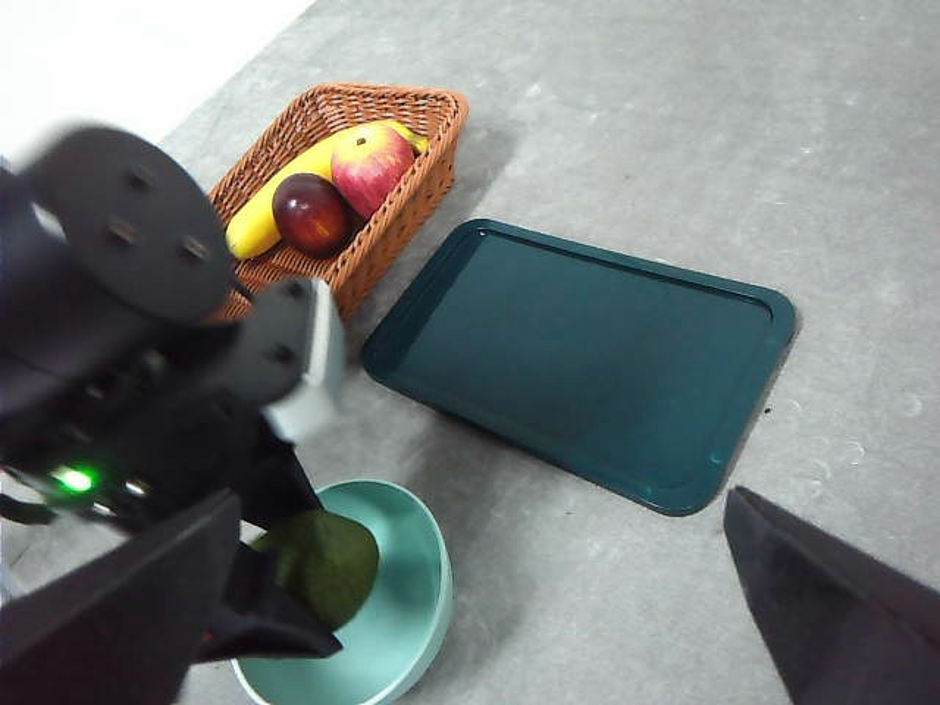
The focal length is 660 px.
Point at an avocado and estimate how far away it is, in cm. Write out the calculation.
Position in the image: (326, 564)
Endpoints: (283, 521), (368, 596)
Size in the image = √((368 - 283)² + (596 - 521)²) = 113 px
Physical size ≈ 4.9 cm
Depth = focal length · physical size / size in the image = 660 · 4.9 / 113 = 28.6 cm
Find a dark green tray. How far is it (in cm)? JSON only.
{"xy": [588, 354], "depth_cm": 43.7}
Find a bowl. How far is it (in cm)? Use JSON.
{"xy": [419, 589], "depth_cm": 36.3}
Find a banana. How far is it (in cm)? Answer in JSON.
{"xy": [272, 206], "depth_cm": 53.4}
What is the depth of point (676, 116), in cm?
55.3
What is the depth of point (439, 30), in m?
0.76
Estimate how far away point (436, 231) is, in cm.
55.7
